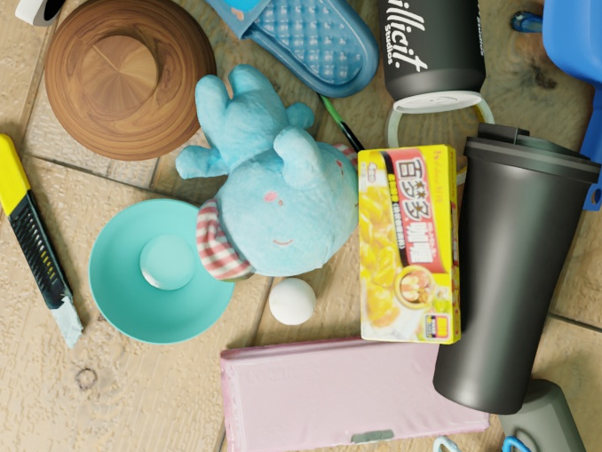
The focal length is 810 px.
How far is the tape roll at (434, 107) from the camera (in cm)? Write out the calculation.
Edge pixels: (385, 128), (466, 169)
True size ~ 7.9 cm
Size in the image = sqrt((466 - 385)**2 + (169 - 128)**2) = 91 px
Distance from the camera = focal length * true size / size in the image = 810 * 7.9 / 91 = 70.3 cm
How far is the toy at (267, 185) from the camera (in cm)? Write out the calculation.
Edge pixels: (239, 64), (239, 279)
True size ~ 17.4 cm
Size in the image = 279 - 64 = 215 px
Distance from the camera = focal length * true size / size in the image = 810 * 17.4 / 215 = 65.6 cm
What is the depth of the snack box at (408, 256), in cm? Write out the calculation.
Edge pixels: (405, 147), (410, 342)
True size ~ 15.4 cm
Size in the image = sqrt((410 - 405)**2 + (342 - 147)**2) = 195 px
Distance from the camera = focal length * true size / size in the image = 810 * 15.4 / 195 = 64.0 cm
